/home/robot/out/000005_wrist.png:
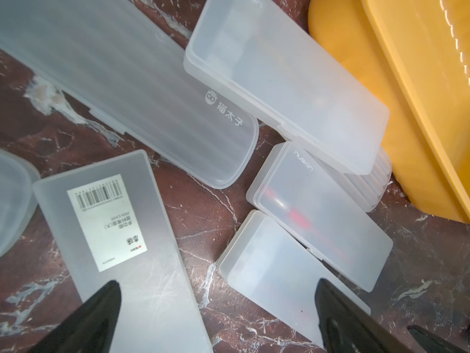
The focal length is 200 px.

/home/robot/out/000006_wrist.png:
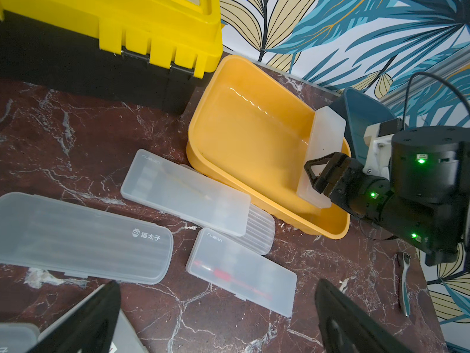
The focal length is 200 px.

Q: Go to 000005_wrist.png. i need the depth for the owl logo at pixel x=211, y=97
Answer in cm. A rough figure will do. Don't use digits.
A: sixteen centimetres
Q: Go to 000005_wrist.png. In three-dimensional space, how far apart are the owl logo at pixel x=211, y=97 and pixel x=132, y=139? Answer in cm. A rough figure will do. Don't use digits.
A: seven centimetres
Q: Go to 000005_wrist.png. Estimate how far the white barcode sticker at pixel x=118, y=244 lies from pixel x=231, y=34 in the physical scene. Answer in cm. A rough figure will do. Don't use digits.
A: sixteen centimetres
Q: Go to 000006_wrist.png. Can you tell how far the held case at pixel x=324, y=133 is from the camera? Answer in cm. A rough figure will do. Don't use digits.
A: forty-three centimetres
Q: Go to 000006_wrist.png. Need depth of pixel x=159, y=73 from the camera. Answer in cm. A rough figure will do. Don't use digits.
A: twenty-five centimetres
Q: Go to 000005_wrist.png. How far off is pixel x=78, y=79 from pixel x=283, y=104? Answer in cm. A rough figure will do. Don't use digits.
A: fifteen centimetres
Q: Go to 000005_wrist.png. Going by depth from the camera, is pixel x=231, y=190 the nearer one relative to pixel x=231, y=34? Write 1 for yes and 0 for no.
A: 0
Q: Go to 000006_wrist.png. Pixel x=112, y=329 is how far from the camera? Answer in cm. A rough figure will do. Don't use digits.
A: eight centimetres
